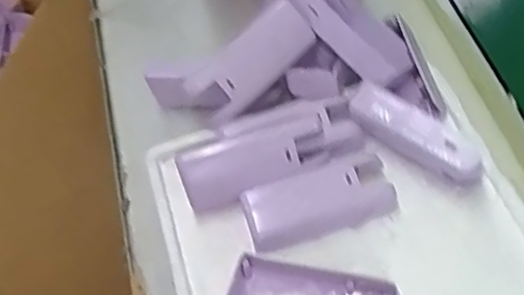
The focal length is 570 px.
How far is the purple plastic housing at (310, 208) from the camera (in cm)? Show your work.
Opposite edges: (248, 227), (391, 183)
Real size ≈ 10.9 cm
Apparent size = sqrt((391 - 248)^2 + (227 - 183)^2) = 150 px
Depth = focal length * real size / apparent size = 570 * 10.9 / 150 = 41.4 cm
